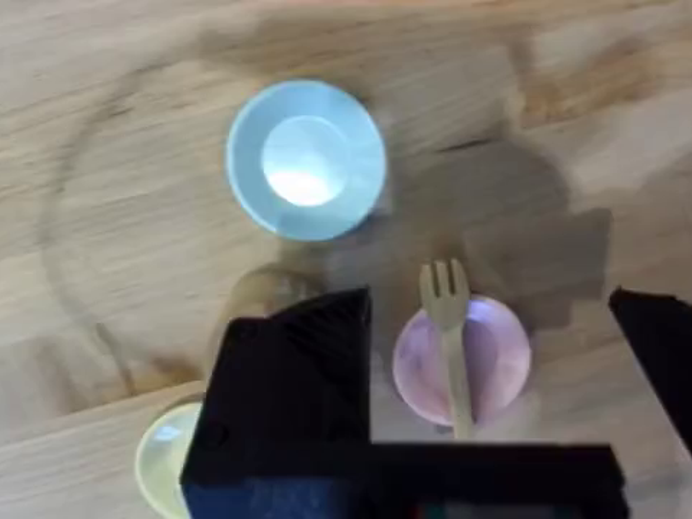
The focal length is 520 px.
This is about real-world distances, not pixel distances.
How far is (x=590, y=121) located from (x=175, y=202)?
0.22 meters

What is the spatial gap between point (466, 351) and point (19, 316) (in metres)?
0.24

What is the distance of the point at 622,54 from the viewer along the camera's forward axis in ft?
0.89

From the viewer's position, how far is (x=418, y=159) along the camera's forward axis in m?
0.28

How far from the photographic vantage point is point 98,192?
0.27 meters

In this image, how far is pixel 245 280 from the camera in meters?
0.28

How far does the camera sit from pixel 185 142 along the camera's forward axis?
0.27 m

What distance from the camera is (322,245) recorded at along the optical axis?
285 mm

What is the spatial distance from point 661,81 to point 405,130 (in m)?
0.14

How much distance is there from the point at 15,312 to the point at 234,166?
141 mm

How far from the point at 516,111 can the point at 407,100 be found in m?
0.06

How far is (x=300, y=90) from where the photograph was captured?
25.6cm

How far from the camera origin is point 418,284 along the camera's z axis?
0.29 metres

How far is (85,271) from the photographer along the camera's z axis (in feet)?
0.93

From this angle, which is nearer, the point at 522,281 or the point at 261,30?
the point at 261,30

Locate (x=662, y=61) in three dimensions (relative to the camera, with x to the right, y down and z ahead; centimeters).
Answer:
(16.9, -10.6, 27.3)

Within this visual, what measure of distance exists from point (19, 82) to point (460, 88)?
215mm

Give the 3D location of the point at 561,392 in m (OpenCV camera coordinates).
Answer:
(0.132, 0.081, 0.313)

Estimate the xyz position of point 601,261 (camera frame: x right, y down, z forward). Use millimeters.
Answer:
(148, 1, 295)

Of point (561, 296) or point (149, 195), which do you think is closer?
point (149, 195)

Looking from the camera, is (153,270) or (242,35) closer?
(242,35)
